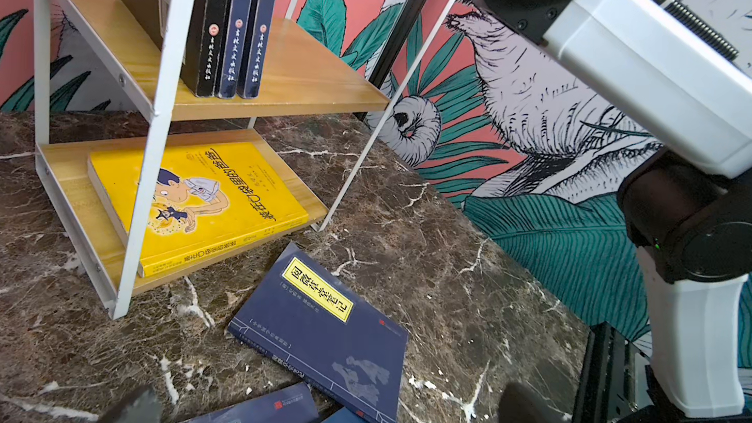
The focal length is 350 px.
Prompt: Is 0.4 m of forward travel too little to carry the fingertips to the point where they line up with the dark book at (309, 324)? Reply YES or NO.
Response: NO

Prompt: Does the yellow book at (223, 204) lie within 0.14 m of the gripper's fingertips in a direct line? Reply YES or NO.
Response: NO

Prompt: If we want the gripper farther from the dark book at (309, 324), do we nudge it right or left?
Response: Right

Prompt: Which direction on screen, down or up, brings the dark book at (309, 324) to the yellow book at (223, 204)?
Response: Up

